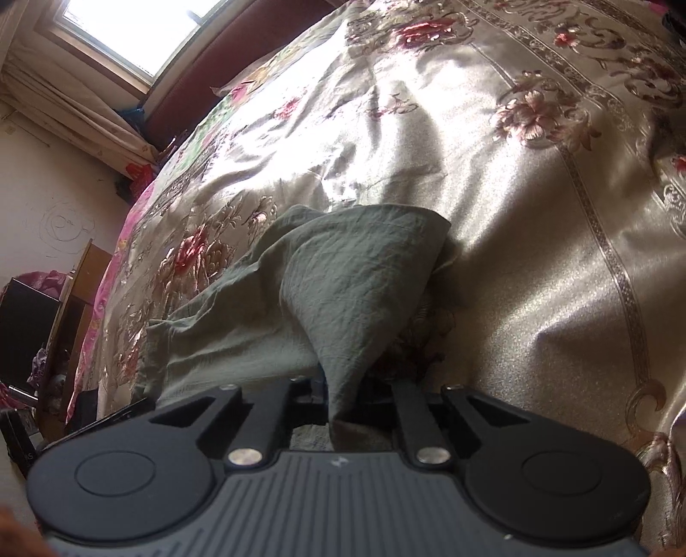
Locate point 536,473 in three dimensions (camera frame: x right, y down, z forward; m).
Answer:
(0.039, 0.037, 0.047)

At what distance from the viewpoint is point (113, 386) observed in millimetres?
456

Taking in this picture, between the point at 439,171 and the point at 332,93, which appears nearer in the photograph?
the point at 439,171

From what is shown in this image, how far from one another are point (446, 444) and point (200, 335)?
19.8 cm

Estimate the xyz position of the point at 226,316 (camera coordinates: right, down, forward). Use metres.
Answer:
(-0.076, 0.019, 0.204)

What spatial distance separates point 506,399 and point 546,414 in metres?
0.021

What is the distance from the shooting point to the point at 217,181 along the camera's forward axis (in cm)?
51.5

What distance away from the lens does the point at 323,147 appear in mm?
351

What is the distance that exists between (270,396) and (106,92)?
2.902 meters

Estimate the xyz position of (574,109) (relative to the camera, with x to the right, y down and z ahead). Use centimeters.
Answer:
(15.5, -11.8, 14.3)

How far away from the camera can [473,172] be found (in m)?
0.191

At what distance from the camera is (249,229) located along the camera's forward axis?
1.200ft

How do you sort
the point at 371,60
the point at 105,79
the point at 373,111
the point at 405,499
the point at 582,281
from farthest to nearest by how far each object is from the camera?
the point at 105,79
the point at 371,60
the point at 373,111
the point at 582,281
the point at 405,499

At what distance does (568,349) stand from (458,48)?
0.347 meters

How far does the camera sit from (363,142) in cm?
30.4

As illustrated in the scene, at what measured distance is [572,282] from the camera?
0.404 ft

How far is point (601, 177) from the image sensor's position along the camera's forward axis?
12.2 cm

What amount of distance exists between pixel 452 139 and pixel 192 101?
2.314m

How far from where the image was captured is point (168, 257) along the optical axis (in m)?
0.545

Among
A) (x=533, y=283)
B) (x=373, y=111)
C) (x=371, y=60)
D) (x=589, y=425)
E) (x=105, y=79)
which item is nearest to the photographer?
(x=589, y=425)

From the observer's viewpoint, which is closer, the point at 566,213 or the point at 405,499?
the point at 405,499

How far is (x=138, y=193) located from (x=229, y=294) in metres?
2.622

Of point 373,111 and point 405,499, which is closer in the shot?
point 405,499
